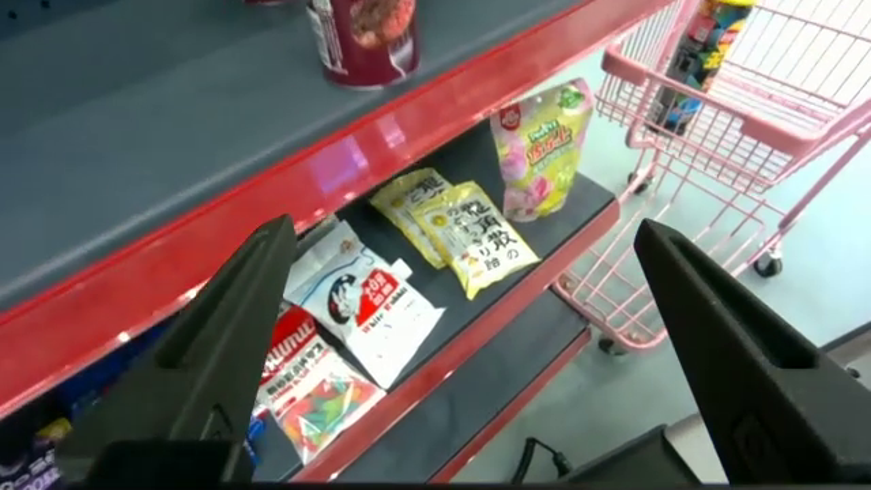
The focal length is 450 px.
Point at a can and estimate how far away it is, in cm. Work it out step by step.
Pixel: (364, 27)
Endpoints: (317, 44), (418, 44)
Size in the image = 418 − 317 = 101 px
Actual size ≈ 6.1 cm
Depth = focal length × actual size ÷ size in the image = 450 × 6.1 ÷ 101 = 27.2 cm
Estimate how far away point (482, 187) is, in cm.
80.5
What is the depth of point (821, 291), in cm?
121.9
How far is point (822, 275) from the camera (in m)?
1.247
